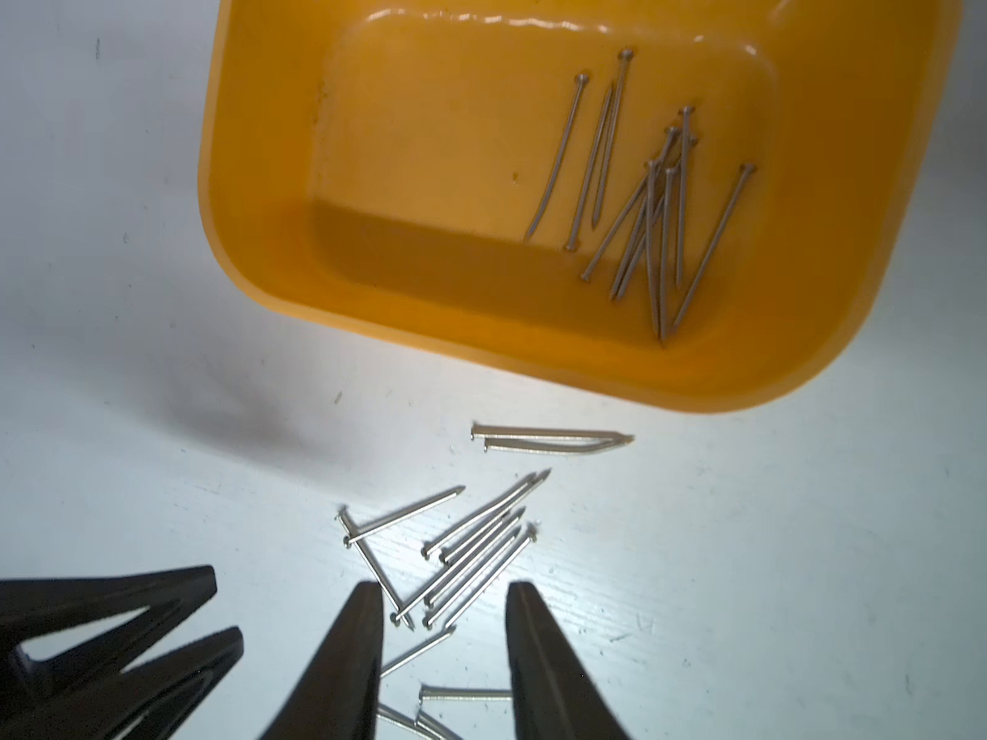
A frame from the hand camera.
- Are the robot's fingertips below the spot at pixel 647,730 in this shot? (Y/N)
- N
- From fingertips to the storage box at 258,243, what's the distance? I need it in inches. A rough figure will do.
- around 6 inches
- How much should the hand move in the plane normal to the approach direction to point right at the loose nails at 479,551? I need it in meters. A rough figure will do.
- right: 0.02 meters, then down: 0.09 meters
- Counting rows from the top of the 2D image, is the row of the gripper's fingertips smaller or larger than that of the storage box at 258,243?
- larger
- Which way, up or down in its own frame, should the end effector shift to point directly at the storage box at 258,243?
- up
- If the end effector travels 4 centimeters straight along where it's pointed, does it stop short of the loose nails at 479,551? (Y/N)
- Y
